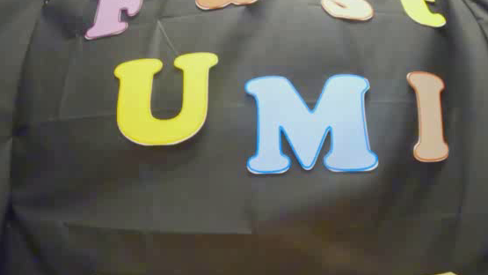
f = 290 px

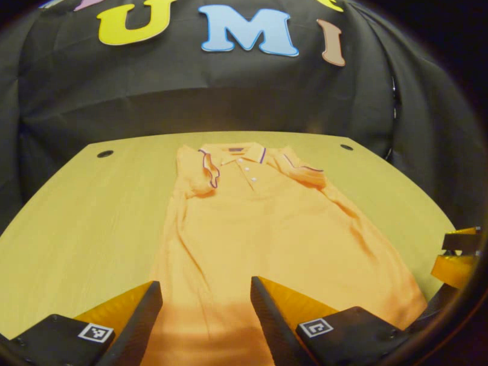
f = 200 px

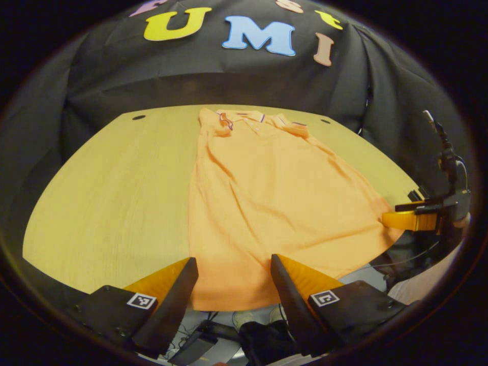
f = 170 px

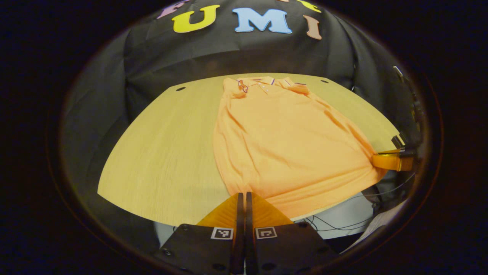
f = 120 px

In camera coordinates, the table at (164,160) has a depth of 20.8 cm.
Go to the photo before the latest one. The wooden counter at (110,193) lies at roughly 20.4 cm from the camera.
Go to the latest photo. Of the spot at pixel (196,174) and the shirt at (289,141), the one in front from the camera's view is the spot at pixel (196,174).
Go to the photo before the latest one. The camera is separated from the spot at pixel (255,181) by 26.3 cm.
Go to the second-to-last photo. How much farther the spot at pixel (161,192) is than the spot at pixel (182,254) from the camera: 7.1 cm.
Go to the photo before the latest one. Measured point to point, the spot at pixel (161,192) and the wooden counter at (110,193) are 10.0 cm apart.
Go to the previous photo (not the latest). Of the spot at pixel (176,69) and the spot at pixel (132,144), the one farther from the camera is the spot at pixel (176,69).
